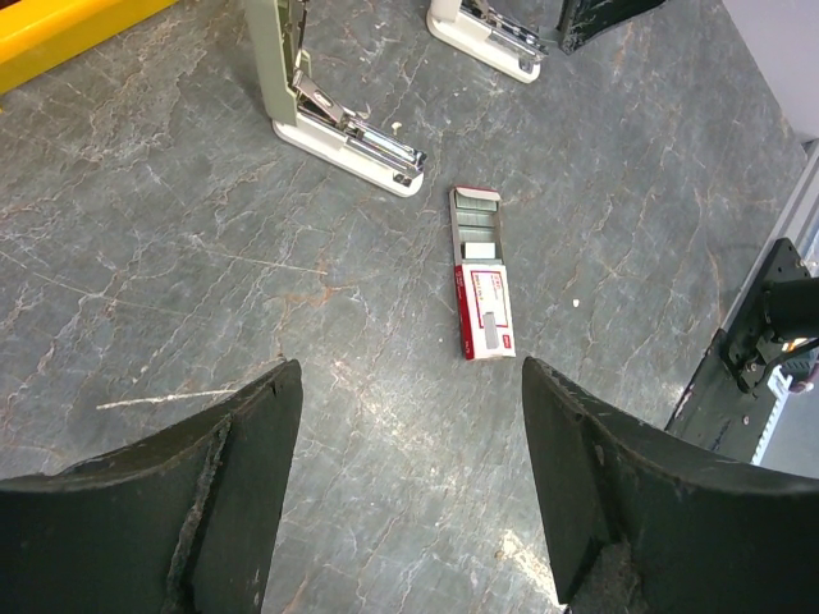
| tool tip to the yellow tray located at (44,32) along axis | 15 centimetres |
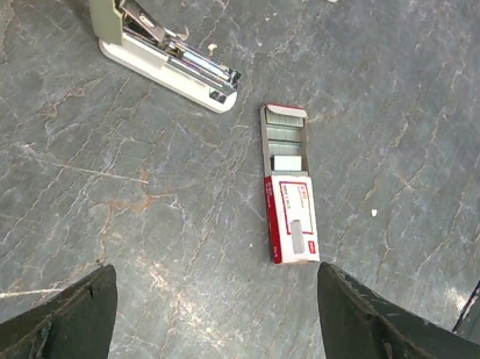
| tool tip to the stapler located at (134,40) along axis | 19 centimetres |
